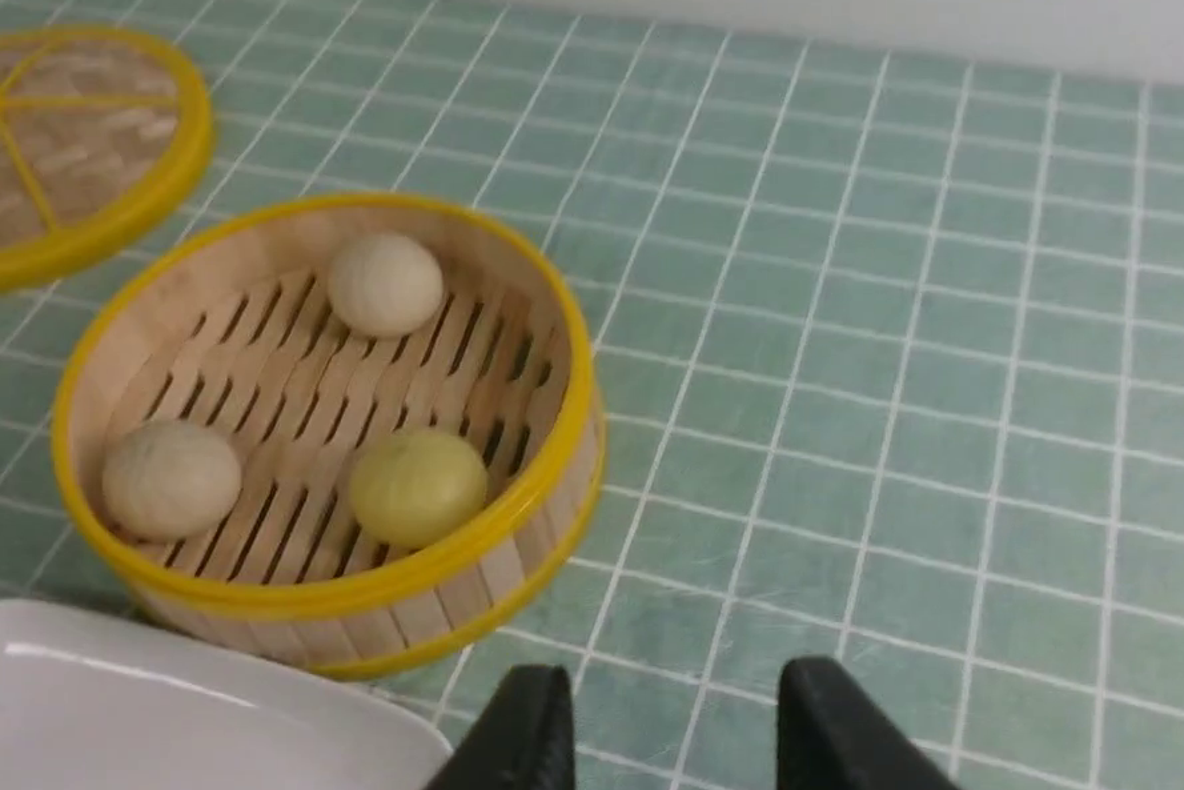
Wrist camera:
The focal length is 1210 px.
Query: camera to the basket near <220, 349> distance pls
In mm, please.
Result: 574 millimeters
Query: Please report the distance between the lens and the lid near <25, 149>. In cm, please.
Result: 67.7 centimeters
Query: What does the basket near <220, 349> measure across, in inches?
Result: 8.5 inches
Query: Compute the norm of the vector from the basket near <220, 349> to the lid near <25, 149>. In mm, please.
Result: 212 millimeters
